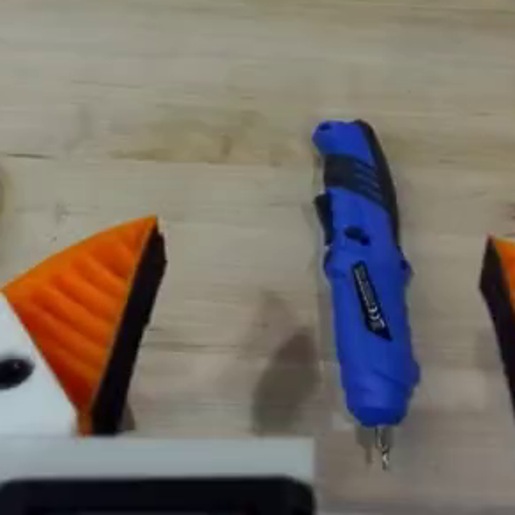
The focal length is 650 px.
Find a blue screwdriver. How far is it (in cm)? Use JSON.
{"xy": [358, 213], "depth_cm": 42.8}
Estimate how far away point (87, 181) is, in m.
0.482
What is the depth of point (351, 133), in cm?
45.2
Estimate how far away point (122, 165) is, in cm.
48.6
